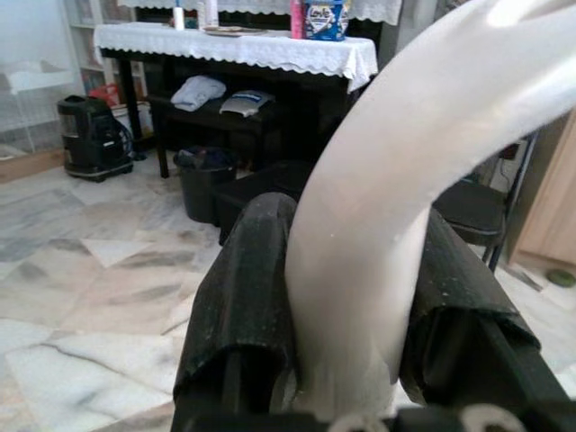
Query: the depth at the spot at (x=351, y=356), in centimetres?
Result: 6.2 centimetres
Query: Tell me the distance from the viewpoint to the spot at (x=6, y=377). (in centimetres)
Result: 91.5 centimetres
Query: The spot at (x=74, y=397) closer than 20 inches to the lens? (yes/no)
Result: no
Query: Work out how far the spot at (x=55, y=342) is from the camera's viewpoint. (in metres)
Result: 1.003 metres
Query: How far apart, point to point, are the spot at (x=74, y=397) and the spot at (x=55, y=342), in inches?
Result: 7.8 inches
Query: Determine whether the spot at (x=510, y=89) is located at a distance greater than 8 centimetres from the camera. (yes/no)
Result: no
